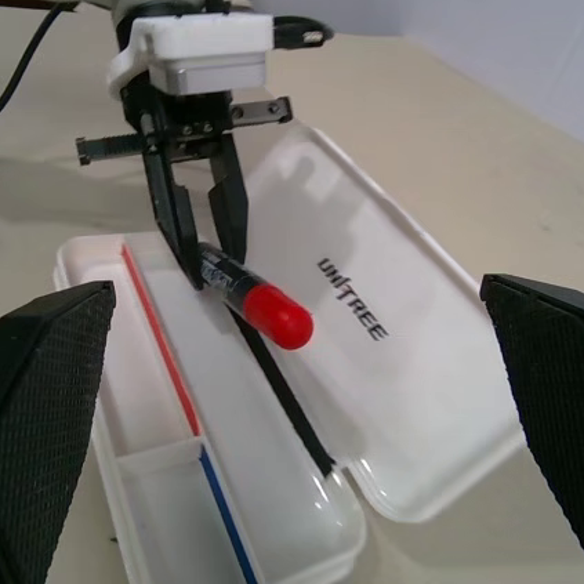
Quick check: width of the red marker at (x=267, y=308)? Answer in meters. Leave out the unit.
0.017
How far off is the red marker at (x=267, y=308) from whoever took this picture? Answer in meters. Leave out the unit.
0.217
